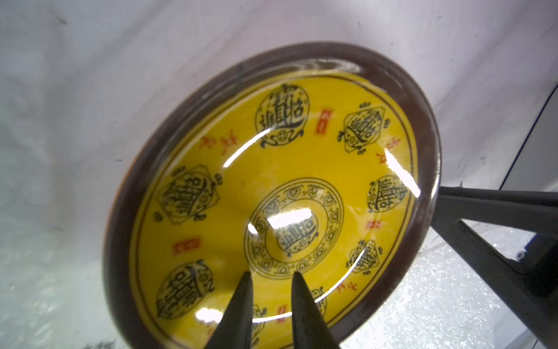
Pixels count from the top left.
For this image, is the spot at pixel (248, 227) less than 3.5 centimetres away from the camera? No
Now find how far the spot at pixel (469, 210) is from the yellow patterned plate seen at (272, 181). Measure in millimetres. 125 millimetres
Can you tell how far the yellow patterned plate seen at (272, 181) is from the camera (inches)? 3.3 inches
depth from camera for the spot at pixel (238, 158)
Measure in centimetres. 7.5 centimetres
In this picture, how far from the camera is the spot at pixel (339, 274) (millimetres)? 117 millimetres
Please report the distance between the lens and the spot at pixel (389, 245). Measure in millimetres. 121 millimetres
